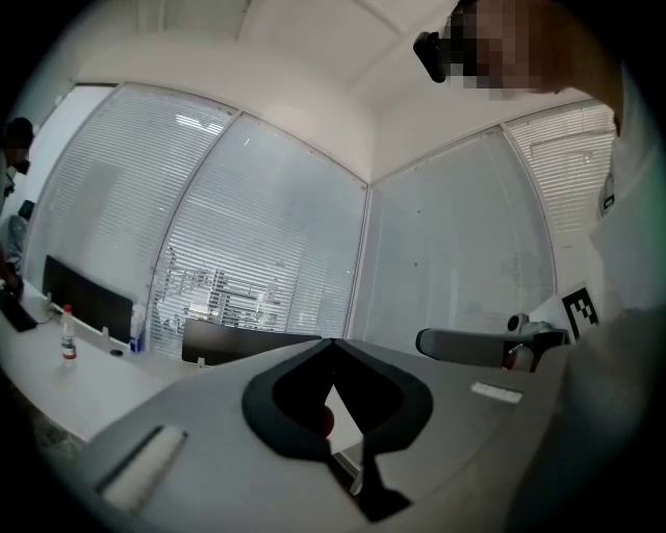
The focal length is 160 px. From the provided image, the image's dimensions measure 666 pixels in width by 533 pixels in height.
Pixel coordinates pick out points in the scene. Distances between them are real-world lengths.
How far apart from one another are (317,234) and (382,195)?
641 mm

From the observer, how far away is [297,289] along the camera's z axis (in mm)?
914

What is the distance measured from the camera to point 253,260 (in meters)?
0.781

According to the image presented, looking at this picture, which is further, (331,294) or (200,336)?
(331,294)

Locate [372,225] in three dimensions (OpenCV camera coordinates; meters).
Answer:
(0.305, -0.312, 1.197)

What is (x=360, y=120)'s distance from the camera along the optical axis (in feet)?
4.251

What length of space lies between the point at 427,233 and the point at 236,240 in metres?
1.050

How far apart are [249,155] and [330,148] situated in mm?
632

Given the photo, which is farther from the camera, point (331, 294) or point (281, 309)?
point (331, 294)

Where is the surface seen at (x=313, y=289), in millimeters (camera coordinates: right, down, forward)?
(-123, 158, 976)

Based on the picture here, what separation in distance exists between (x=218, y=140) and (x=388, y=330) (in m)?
1.513

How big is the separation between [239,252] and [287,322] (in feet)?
1.554

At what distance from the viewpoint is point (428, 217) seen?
839mm

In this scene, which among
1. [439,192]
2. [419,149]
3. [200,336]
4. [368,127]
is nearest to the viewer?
[200,336]

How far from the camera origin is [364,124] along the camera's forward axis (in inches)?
52.25

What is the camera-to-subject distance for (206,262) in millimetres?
648

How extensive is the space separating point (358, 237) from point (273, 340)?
36.41 inches

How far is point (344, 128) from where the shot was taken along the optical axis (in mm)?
1167

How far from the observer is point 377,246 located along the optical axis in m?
1.104

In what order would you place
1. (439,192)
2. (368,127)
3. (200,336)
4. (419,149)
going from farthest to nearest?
(368,127), (419,149), (439,192), (200,336)

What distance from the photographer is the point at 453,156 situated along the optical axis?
74.6 cm

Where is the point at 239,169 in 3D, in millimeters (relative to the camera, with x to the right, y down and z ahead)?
(-527, -541, 730)
